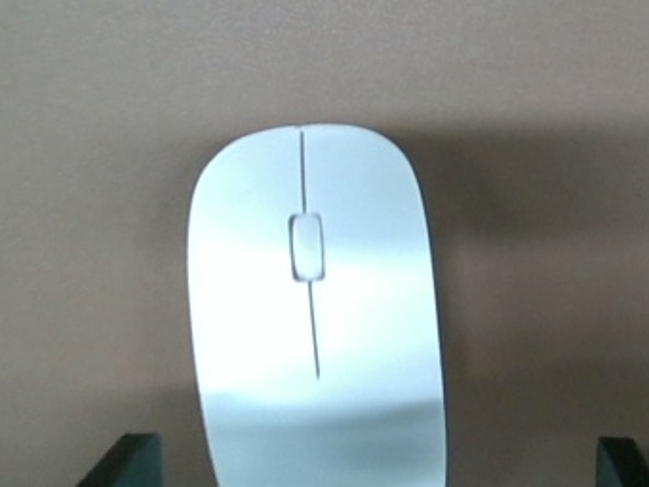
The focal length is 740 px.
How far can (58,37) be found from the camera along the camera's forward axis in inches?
7.22

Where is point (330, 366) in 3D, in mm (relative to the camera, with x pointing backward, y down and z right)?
(-182, 29, 2)

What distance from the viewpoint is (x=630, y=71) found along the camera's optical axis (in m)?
0.174

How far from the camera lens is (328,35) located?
17.8 centimetres

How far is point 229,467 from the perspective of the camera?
19.4 cm

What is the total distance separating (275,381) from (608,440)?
0.261 feet

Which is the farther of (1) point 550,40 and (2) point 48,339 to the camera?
(2) point 48,339

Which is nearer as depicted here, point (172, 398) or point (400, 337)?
point (400, 337)

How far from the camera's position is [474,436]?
205 mm

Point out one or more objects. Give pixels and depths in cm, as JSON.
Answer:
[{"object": "mouse", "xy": [316, 331], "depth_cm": 18.0}]

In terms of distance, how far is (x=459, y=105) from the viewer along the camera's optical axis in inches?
7.09

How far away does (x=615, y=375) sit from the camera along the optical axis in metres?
0.196

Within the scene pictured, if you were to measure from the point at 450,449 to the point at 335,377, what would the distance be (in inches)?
1.84

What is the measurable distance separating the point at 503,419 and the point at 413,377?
1.48 inches

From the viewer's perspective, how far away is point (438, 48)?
177mm

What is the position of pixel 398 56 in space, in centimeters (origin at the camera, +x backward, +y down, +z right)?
(-17.8, -4.6, 1.8)

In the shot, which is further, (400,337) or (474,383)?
(474,383)

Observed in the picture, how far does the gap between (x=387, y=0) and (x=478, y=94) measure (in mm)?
32
